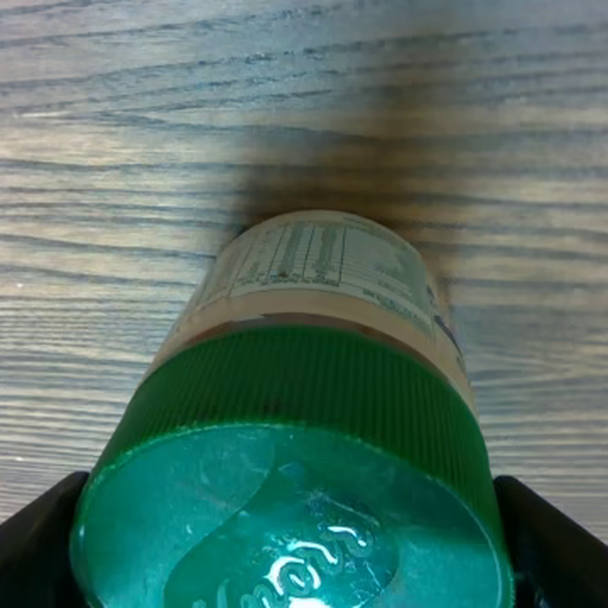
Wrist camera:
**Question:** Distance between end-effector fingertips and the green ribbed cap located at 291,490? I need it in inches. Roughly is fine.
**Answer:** 1 in

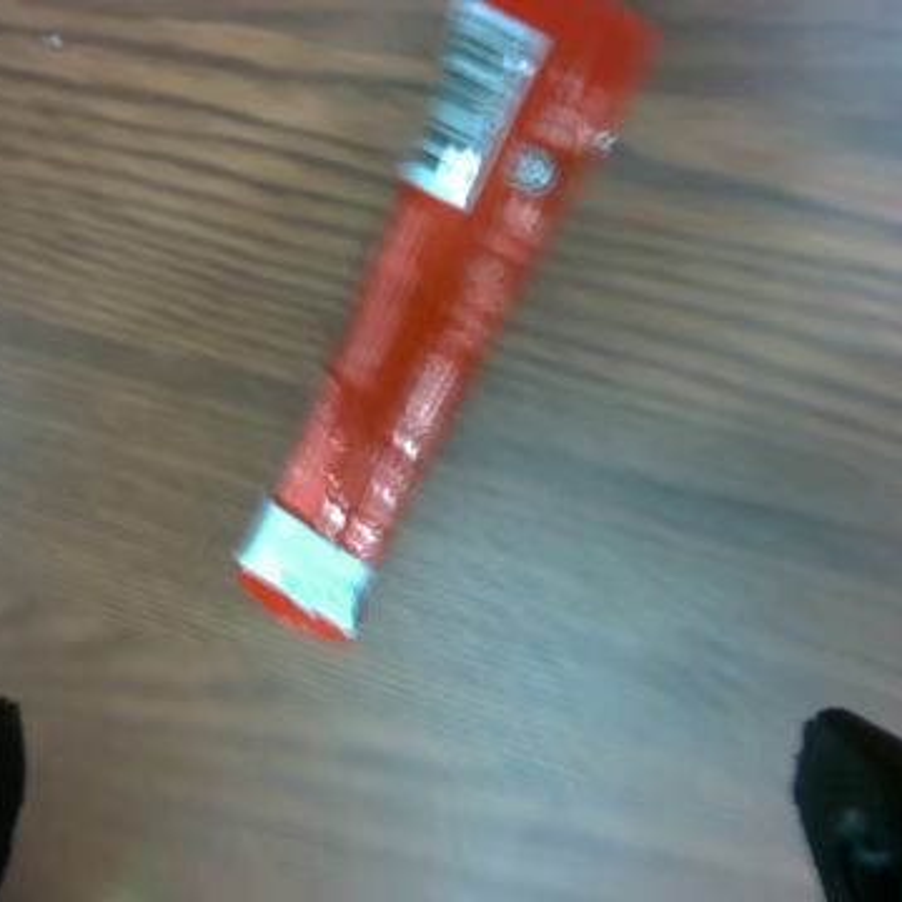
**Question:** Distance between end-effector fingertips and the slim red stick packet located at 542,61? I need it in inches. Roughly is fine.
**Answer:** 4 in

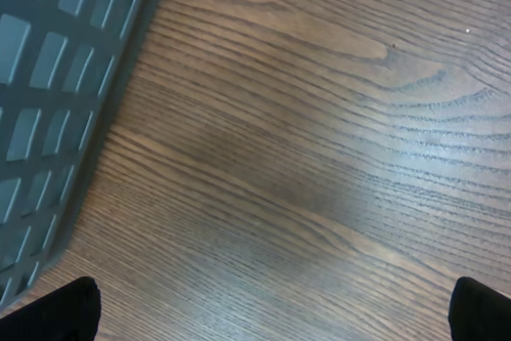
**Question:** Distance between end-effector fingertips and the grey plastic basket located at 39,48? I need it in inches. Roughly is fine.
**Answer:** 6 in

